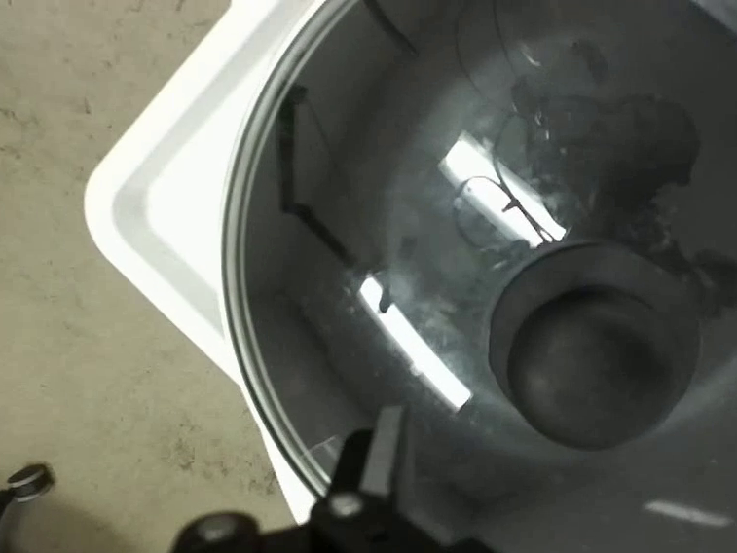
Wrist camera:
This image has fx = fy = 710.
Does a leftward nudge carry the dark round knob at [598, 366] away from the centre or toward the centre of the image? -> Toward the centre
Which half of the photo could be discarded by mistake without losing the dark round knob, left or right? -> Left
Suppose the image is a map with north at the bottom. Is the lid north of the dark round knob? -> No
